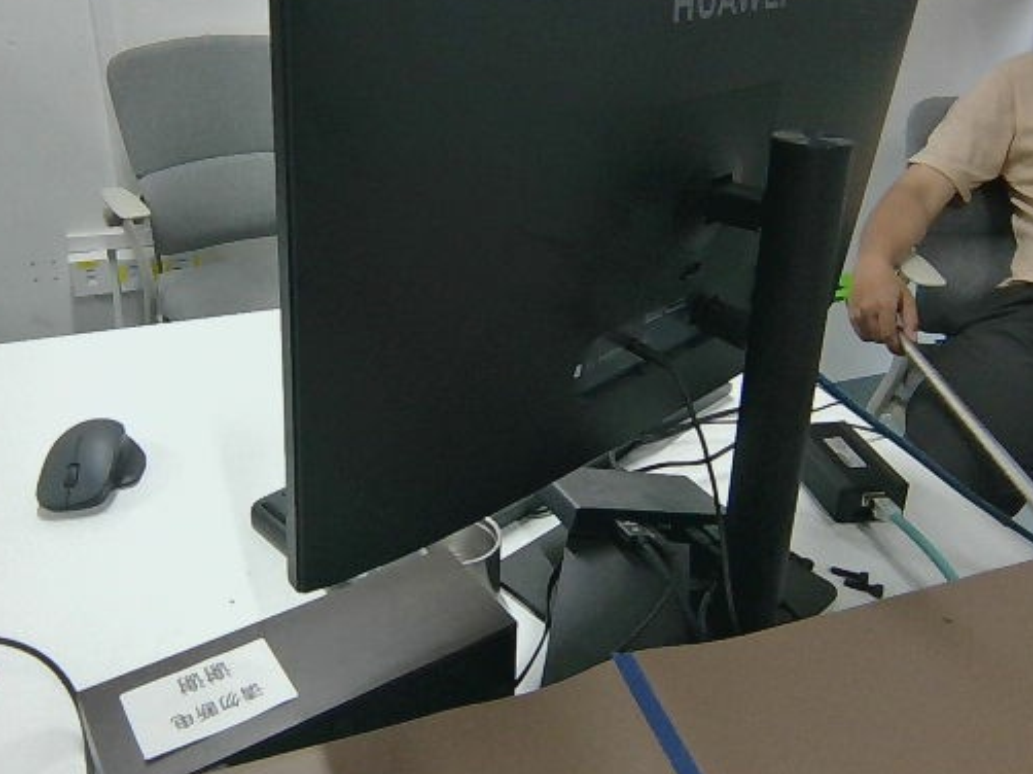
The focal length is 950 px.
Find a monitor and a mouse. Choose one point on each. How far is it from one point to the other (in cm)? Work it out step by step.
Monitor: at (589, 206), depth ≈ 47.5 cm
Mouse: at (87, 460), depth ≈ 75.4 cm
Offset in the image plane ≈ 39.8 cm
Depth offset = 75.4 - 47.5 = 27.9 cm
Straight-line distance = √(offset in the image plane² + depth offset²) = √(39.8² + 27.9²) = 48.6 cm
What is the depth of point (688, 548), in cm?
64.4
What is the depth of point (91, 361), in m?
0.961
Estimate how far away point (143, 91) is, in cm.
190.8
